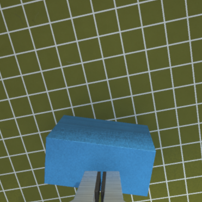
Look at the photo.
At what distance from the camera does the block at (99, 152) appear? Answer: roughly 5.9 in
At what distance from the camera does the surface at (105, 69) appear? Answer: roughly 7.3 in
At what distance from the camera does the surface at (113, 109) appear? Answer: roughly 7.6 in
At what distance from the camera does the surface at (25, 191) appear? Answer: roughly 8.8 in
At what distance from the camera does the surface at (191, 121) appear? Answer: roughly 7.5 in
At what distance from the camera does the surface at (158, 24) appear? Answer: roughly 6.8 in
